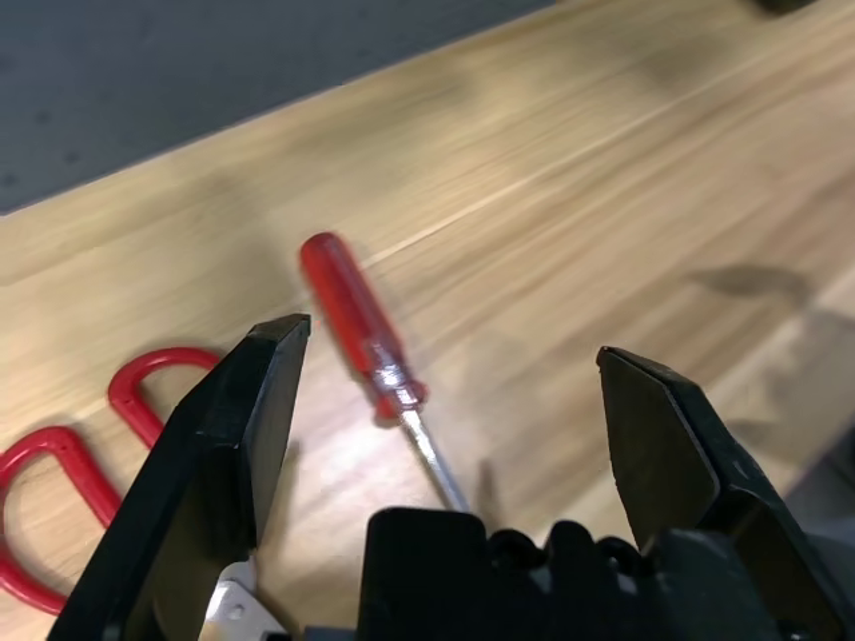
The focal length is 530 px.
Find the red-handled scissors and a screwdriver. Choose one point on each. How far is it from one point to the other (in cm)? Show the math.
Red-handled scissors: pixel (60, 441), depth: about 19.9 cm
Screwdriver: pixel (369, 341), depth: about 21.9 cm
Offset in the image plane: about 12.2 cm
Depth offset = 21.9 - 19.9 = 2.0 cm
Total distance = sqrt(offset in the image plane^2 + depth offset^2) = sqrt(12.2^2 + 2.0^2) = 12.4 cm
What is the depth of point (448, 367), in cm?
23.3
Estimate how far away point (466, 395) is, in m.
0.229
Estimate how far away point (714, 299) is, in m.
0.256
